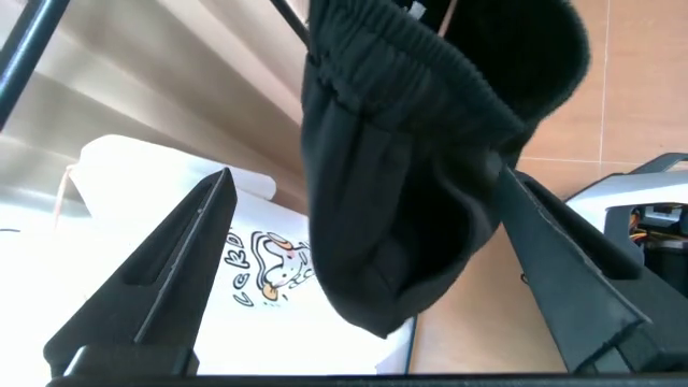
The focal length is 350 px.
Query: What's the z-distance of the spot at (x=635, y=89) from the camera? Round it. Spell it out.
Result: One hundred fourteen centimetres.
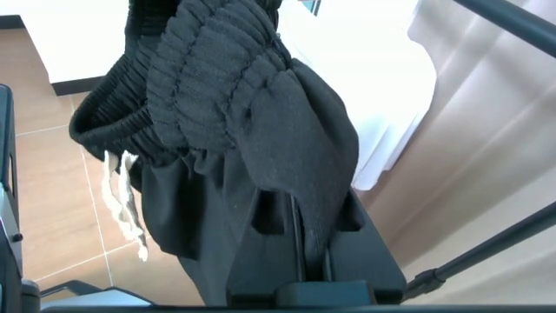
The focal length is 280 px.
Query: What's the z-distance of the spot at (x=27, y=168) from the camera? Round it. Spell it out.
Result: One hundred twenty-four centimetres.
